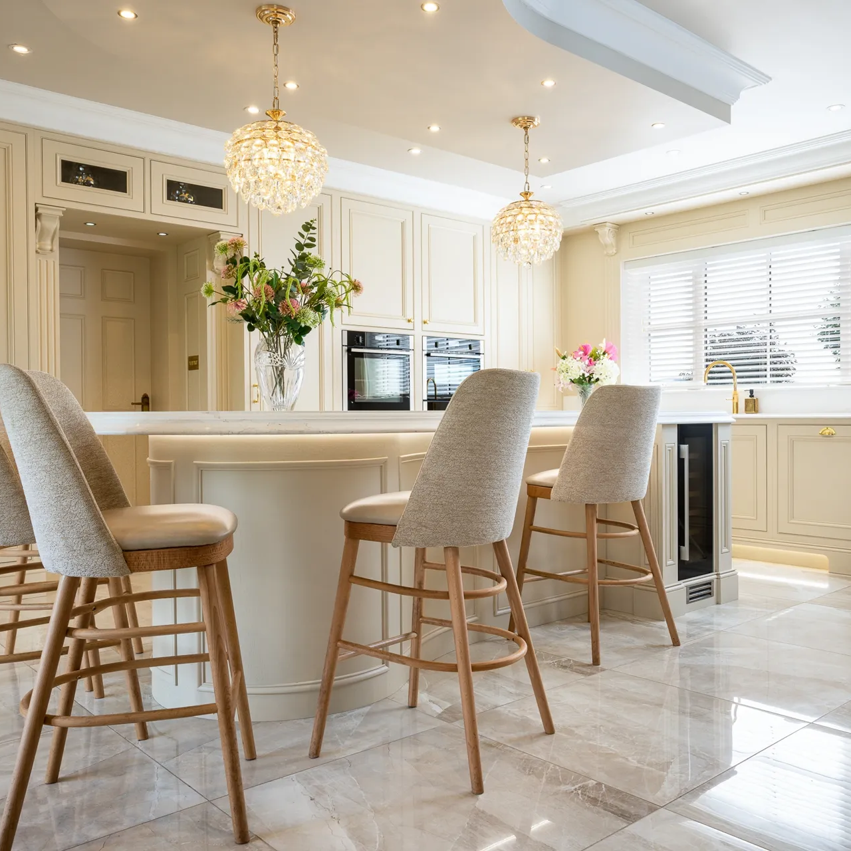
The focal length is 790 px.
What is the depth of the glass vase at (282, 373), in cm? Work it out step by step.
Endpoints: (279, 335), (279, 411)
Physical size: about 24.5 cm
Size in the image = 411 - 335 = 76 px
Depth = focal length * physical size / size in the image = 790 * 24.5 / 76 = 254.7 cm
